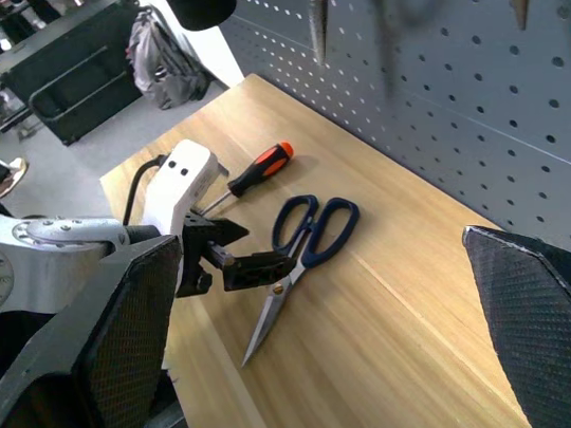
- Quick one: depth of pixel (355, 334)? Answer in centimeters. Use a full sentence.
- Relative to the camera, pixel (355, 334) sits at a depth of 32.6 centimeters.
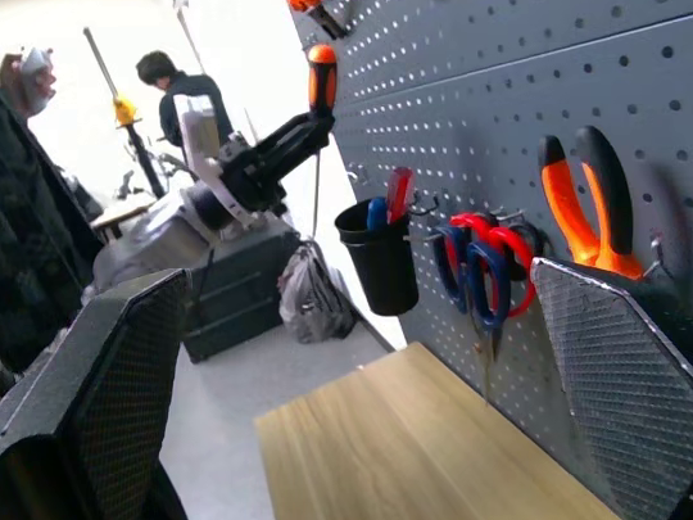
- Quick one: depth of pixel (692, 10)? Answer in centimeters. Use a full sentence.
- Relative to the camera, pixel (692, 10) sits at a depth of 22.7 centimeters.
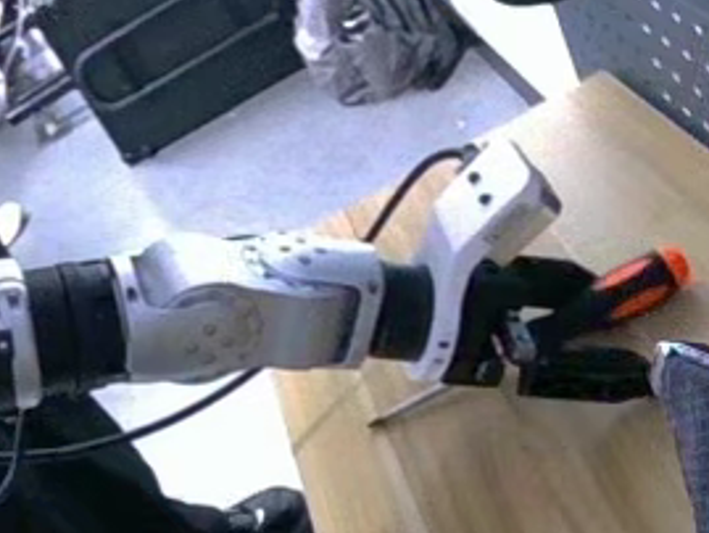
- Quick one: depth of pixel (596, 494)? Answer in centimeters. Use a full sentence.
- Relative to the camera, pixel (596, 494) sits at a depth of 48.3 centimeters.
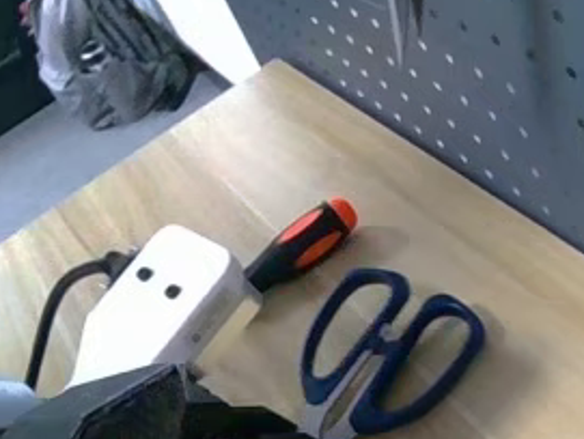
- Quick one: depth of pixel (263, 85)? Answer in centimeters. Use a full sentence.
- Relative to the camera, pixel (263, 85) sits at a depth of 68.7 centimeters.
